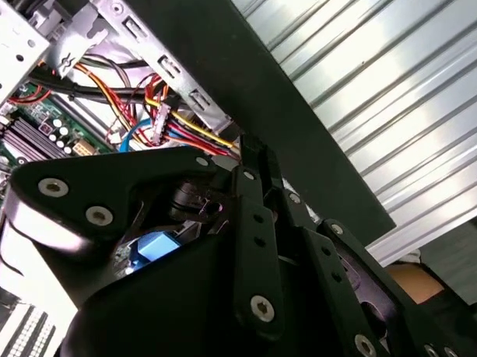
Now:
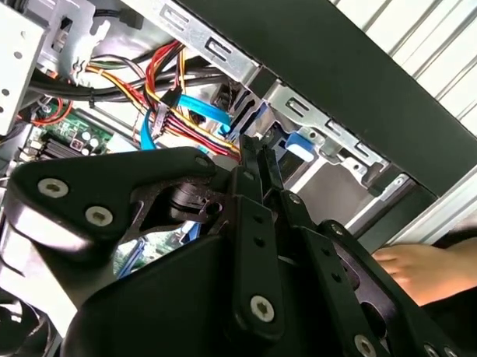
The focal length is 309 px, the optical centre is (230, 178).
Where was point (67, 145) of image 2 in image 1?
[35, 127]
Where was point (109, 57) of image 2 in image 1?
[98, 58]
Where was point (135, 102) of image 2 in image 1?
[114, 107]
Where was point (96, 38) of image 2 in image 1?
[92, 42]
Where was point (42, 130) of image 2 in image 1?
[13, 106]
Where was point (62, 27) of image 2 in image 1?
[61, 22]
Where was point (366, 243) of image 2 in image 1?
hidden
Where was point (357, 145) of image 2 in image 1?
hidden
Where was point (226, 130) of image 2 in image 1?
hidden
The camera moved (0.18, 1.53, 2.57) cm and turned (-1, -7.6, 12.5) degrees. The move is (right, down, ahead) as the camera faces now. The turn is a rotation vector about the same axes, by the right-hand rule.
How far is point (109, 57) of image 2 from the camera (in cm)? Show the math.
Match in image 1: (98, 58)
Lens distortion: small
Without the rotation = (98, 58) rotated by (1, 7.6, -12.5) degrees = (121, 84)
Shift in y = 84 − 57 = 27 px
Pixels from centre = 84 − 178 = -94 px
Depth = (focal length × move down − pixels from centre × move ahead) ÷ shift = (309 × 1.53 − (-94) × 2.57) ÷ 27 = (472.77 − (-241.58)) ÷ 27 = 714.35 ÷ 27 = 26.5 cm
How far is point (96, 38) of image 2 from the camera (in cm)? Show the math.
Match in image 1: (92, 42)
Lens distortion: small
Without the rotation = (92, 42) rotated by (1, 7.6, -12.5) degrees = (113, 70)
Shift in y = 70 − 38 = 32 px
Pixels from centre = 70 − 178 = -108 px
Depth = (focal length × move down − pixels from centre × move ahead) ÷ shift = (309 × 1.53 − (-108) × 2.57) ÷ 32 = (472.77 − (-277.56)) ÷ 32 = 750.33 ÷ 32 = 23.4 cm
